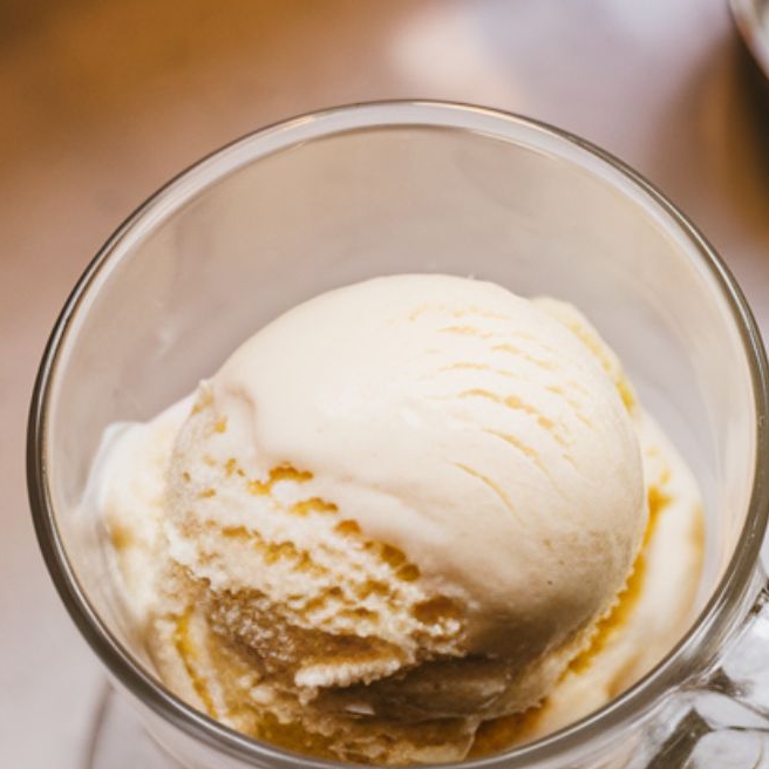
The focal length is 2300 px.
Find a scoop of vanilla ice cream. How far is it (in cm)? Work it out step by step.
Position in the image: (397, 521)
Edge pixels: (120, 567), (689, 474)
Apparent size = √((689 - 120)² + (567 - 474)²) = 577 px
True size ≈ 6.4 cm
Depth = focal length · true size / apparent size = 2300 · 6.4 / 577 = 25.5 cm
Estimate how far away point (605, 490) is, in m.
0.256
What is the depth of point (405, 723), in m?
0.260
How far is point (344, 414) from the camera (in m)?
0.253
